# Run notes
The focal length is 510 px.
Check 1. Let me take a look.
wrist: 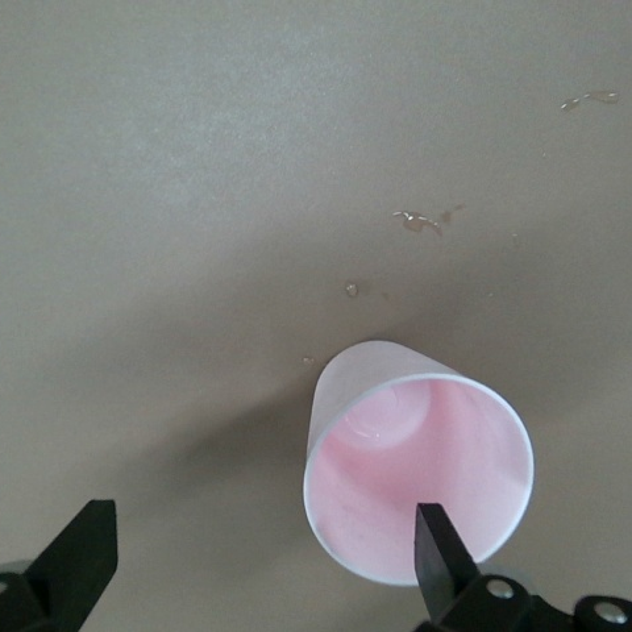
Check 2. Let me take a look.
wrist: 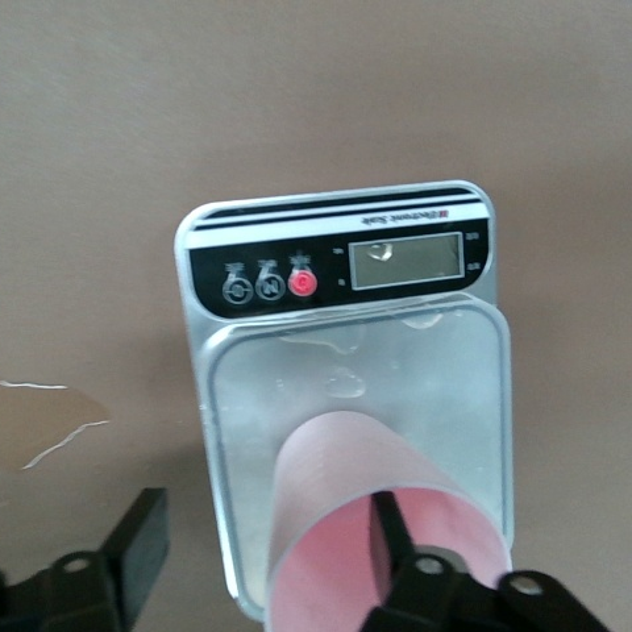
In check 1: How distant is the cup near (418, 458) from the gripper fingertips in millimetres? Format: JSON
{"result_mm": 92}

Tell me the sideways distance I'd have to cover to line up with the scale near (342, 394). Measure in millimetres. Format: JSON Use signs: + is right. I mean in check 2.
{"right_mm": 29}

